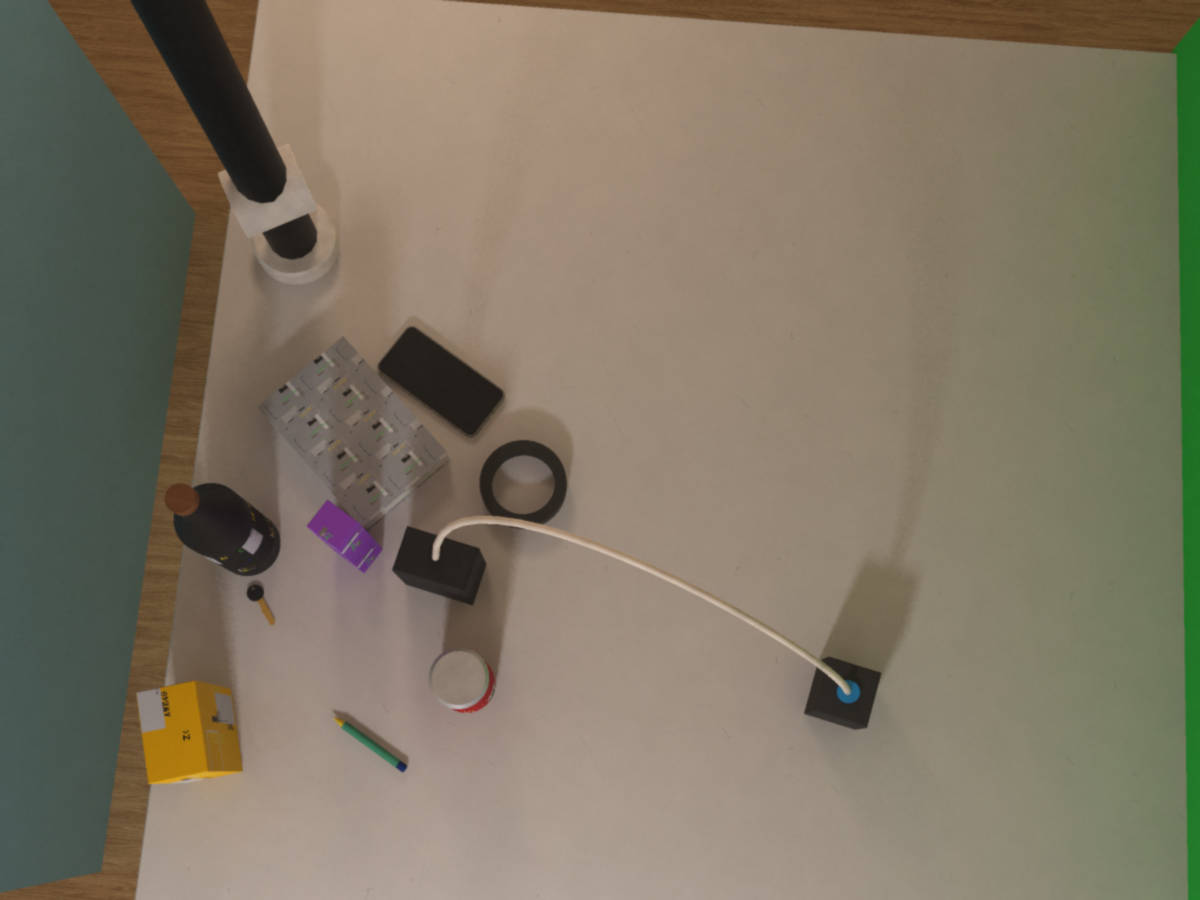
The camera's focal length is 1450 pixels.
checking depth order, the book at (354, 433) or point (217, 222) nearer the camera? Answer: book at (354, 433)
Distance of the bottle at (223, 527) from the lens (feet)? Number only. Answer: 5.0
Is the camera more than 10 ft away from the box at (188, 732)? Answer: No.
Now find how far the box at (188, 732) is from the pen at (371, 744). Report lengths in feet. Number only. Answer: 0.7
Which is nearest the camera out of point (234, 87) and point (614, 802)? Answer: point (234, 87)
Is point (535, 856) at a shallower depth than point (185, 473)? Answer: Yes.
